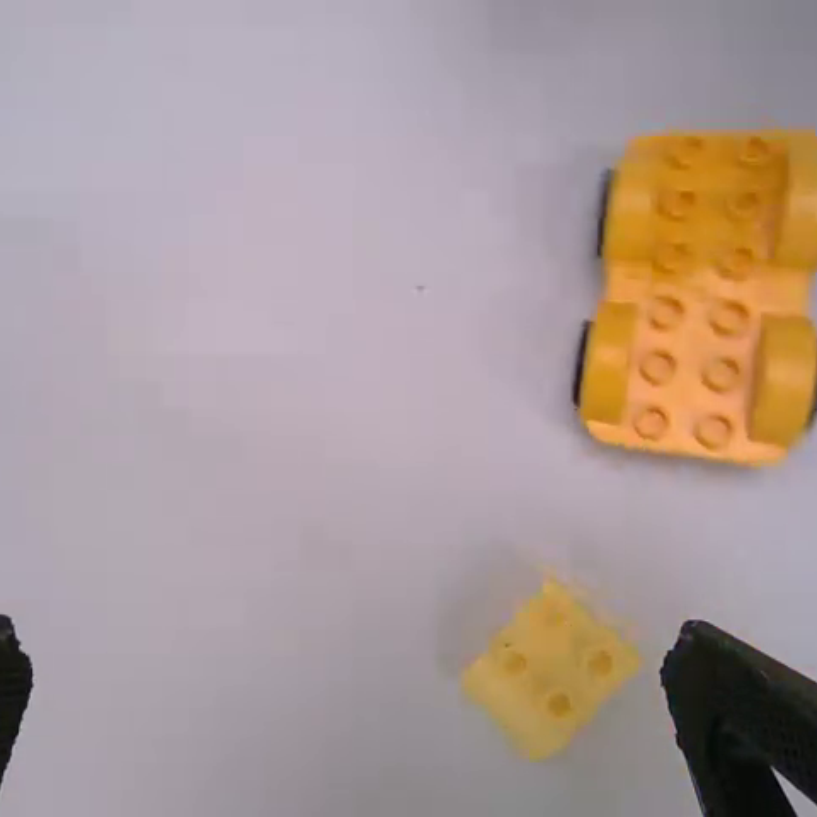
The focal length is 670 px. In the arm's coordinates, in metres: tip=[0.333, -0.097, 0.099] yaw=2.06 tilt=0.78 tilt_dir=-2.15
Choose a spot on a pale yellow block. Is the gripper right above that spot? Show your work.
Pale yellow block: pixel (552, 668)
Spot straight below the gripper: (522, 599)
Error right in the picture ~ 0.011 m
Error up in the picture ~ -0.018 m
Picture right, in the arm's axes = (cos(yaw), sin(yaw)) = (cos(2.06), sin(2.06)) = (-0.470, 0.883)
Picture up, in the arm's axes = (-sin(yaw), cos(yaw)) = (-0.883, -0.470)
Move = error right * picture right + error up * picture up = 0.011 * (-0.470, 0.883) + (-0.018) * (-0.883, -0.470) = (0.011, 0.018) m
Goal = tip + move = (0.333, -0.097) + (0.011, 0.018) = (0.344, -0.079) m
Length of the move = sqrt(0.011**2 + 0.018**2) = 0.021 m
Lined up (within 0.02 m)? 0.021 >= 0.02, so no
